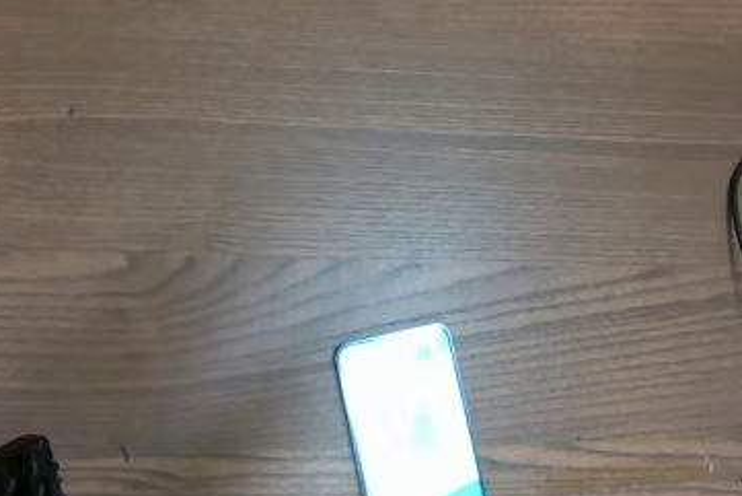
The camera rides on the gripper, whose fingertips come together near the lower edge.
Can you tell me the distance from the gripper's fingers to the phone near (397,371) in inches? 13.2 in
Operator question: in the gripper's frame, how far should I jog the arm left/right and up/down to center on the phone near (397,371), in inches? right 0.3 in / down 7.5 in
